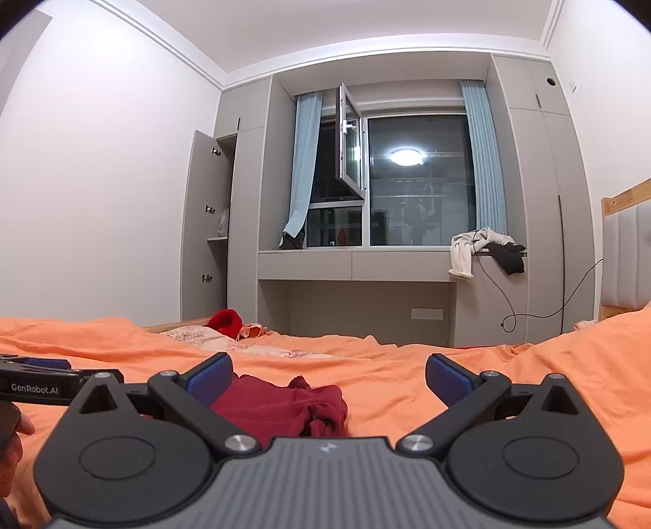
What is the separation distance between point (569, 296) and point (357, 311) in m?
1.70

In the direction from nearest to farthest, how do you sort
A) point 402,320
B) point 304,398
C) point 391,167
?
point 304,398 < point 402,320 < point 391,167

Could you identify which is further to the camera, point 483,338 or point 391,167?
point 391,167

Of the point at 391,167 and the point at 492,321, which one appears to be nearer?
the point at 492,321

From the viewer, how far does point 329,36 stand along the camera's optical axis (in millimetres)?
1986

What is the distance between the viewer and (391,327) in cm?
247.0

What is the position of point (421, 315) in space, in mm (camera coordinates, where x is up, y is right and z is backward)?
(-269, 752, -2395)

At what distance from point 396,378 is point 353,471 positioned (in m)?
0.62

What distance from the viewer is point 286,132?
255.6 cm

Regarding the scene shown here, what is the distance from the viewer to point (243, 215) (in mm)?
2276

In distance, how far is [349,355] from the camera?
123.5 cm

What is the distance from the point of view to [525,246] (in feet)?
5.49

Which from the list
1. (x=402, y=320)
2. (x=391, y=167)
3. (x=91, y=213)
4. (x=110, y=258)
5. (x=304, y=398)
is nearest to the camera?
(x=304, y=398)

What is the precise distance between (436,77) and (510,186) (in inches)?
49.29

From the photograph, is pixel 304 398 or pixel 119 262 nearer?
pixel 304 398

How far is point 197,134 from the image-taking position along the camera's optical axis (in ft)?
7.21

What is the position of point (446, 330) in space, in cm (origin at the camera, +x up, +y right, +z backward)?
(-38.4, 95.1, -232.0)

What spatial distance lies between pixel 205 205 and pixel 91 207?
110.5 centimetres

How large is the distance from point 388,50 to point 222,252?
2.33 meters

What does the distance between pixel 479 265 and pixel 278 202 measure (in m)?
1.68

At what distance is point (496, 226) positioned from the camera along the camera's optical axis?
2113 mm

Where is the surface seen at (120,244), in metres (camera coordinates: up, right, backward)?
(0.257, -1.388, -1.631)

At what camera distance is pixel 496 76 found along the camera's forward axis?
1.71 metres
